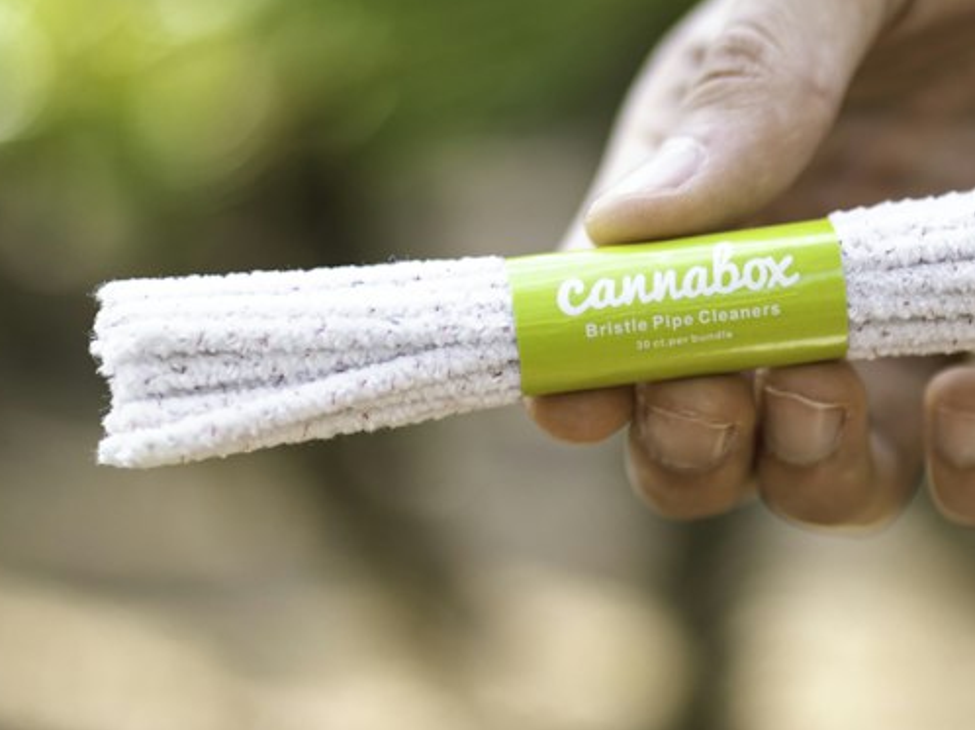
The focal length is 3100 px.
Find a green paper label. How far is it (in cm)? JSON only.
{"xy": [678, 308], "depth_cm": 42.9}
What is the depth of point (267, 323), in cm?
42.1
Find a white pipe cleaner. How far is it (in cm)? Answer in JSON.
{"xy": [893, 308], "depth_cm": 43.4}
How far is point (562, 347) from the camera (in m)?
0.429
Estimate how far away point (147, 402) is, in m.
0.420
